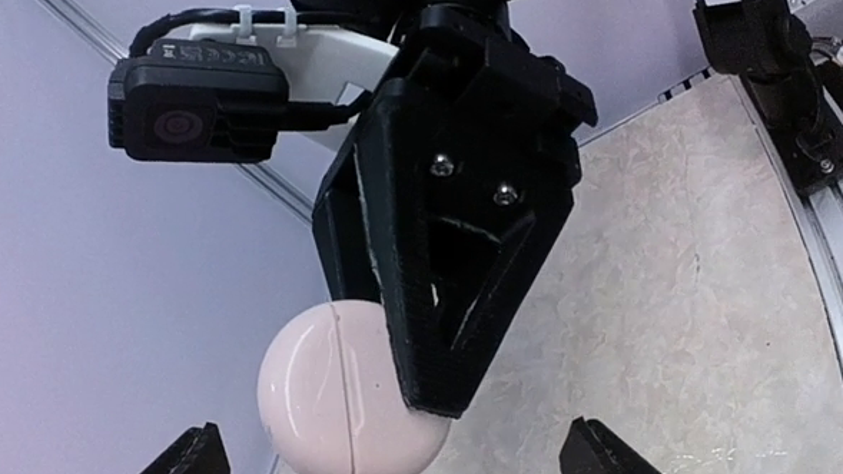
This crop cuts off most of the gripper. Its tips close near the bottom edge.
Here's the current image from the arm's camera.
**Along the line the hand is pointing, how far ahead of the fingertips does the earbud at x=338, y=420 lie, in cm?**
1.3 cm

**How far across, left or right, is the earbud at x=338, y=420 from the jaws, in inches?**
left: 0.5 in

